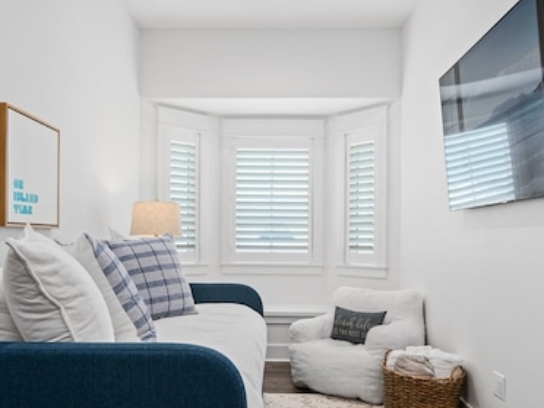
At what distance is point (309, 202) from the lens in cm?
493

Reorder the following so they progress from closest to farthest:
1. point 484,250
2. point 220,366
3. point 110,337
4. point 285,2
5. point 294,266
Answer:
1. point 220,366
2. point 110,337
3. point 484,250
4. point 285,2
5. point 294,266

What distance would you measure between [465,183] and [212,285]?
5.54 feet

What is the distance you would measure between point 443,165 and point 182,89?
2.29 metres

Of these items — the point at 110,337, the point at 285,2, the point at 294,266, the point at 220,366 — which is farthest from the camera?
the point at 294,266

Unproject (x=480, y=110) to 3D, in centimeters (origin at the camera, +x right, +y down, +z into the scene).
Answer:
(100, -44, 250)

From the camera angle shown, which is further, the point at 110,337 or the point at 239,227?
the point at 239,227

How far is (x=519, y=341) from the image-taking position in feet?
7.32

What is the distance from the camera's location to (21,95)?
2.37 metres

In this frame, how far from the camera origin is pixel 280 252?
4.90 metres

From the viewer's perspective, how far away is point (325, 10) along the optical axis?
4.11 m

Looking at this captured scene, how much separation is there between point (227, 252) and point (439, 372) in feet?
8.24

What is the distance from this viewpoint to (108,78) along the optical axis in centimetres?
365

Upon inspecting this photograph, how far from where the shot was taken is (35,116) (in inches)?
98.2

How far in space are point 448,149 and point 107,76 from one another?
2.29 metres

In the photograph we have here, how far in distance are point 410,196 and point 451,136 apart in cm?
118

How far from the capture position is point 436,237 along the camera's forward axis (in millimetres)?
3423

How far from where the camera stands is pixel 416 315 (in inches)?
143

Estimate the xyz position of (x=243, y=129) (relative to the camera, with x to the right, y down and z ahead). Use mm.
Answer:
(-269, -700, 4992)

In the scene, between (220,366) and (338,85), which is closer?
(220,366)

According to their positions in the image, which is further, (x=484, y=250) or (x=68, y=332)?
(x=484, y=250)

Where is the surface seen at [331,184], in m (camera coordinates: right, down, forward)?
(0.56, -0.17, 4.92)

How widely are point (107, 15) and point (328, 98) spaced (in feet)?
5.98
